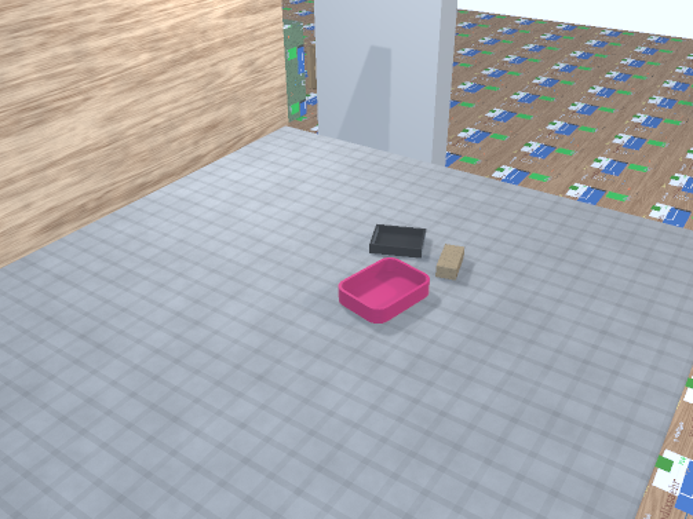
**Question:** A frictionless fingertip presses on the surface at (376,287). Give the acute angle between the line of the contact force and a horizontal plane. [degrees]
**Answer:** 90 deg

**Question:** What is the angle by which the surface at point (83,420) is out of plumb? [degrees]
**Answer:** 90 deg

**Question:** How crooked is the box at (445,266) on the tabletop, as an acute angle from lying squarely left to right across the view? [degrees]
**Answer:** 72 deg

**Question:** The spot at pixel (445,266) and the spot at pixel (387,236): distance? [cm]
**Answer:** 15.6 cm

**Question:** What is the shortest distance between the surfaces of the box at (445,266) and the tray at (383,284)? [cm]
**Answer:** 3.4 cm

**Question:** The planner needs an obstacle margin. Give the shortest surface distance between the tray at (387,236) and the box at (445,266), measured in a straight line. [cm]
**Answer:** 3.5 cm

